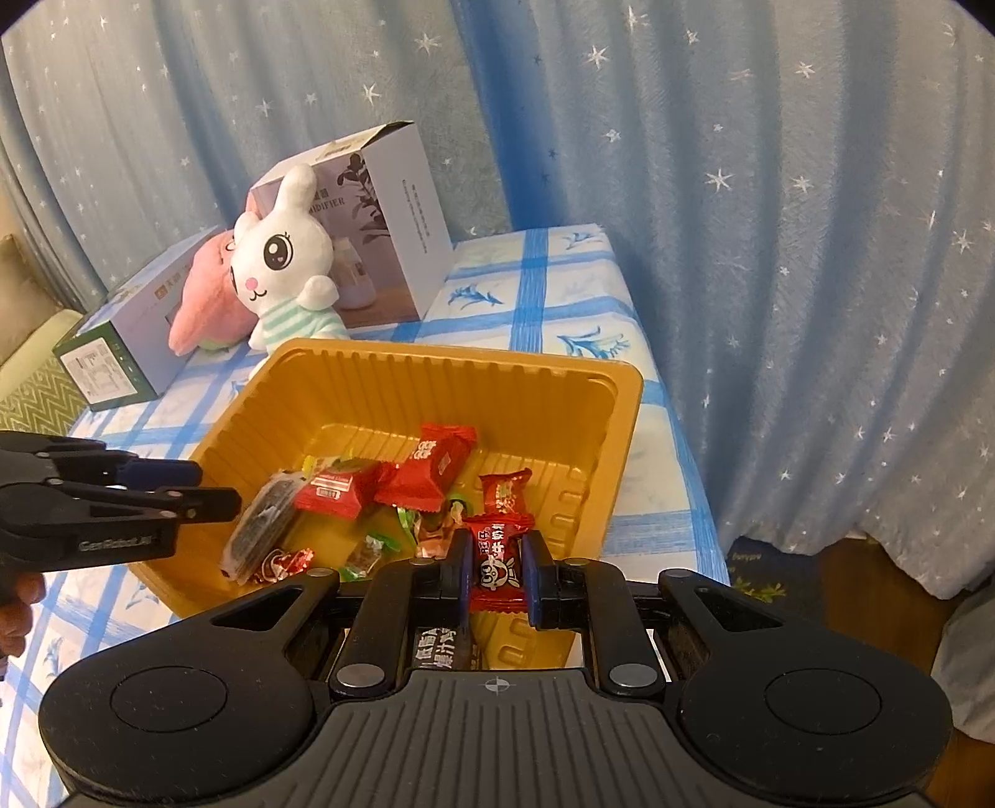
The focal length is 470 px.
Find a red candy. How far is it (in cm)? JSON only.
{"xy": [420, 486], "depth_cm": 26.4}
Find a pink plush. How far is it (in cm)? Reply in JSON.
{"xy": [212, 318], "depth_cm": 45.0}
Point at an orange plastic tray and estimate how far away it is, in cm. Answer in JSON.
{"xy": [561, 416], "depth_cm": 26.5}
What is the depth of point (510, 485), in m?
0.26
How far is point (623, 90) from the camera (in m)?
0.40
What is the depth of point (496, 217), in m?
0.57
